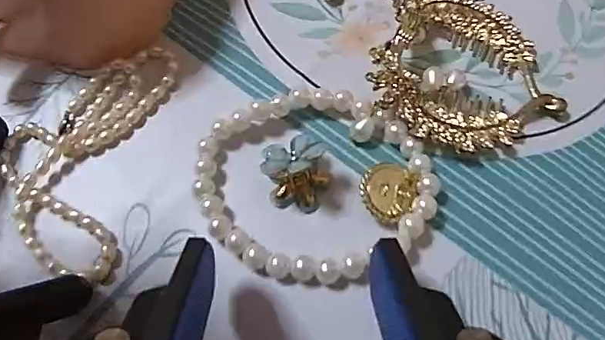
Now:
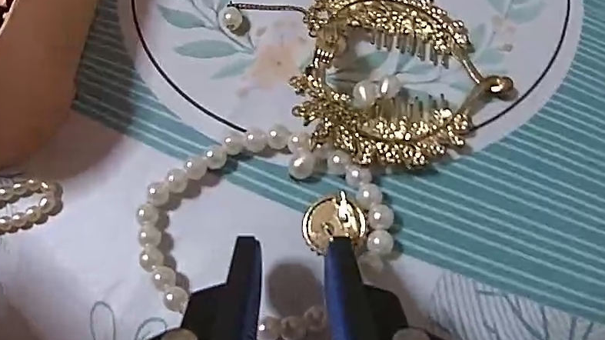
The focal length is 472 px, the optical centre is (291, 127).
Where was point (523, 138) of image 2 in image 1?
[565, 157]
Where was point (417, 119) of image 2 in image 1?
[474, 114]
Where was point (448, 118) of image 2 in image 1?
[502, 119]
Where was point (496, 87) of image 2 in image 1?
[551, 105]
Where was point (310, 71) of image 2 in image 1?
[389, 46]
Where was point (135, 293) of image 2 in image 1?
[175, 205]
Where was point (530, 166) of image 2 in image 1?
[566, 184]
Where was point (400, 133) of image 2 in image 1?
[456, 120]
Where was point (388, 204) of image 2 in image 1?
[431, 181]
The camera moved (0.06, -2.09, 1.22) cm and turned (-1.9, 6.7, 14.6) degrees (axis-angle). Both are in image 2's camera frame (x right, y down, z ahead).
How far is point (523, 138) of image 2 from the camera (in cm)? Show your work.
In image 1: (565, 157)
Lens distortion: too large to triangulate
Depth by eye ≈ 14.7 cm
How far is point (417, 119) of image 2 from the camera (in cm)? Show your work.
In image 1: (474, 114)
Lens distortion: too large to triangulate
Depth by eye ≈ 15.1 cm
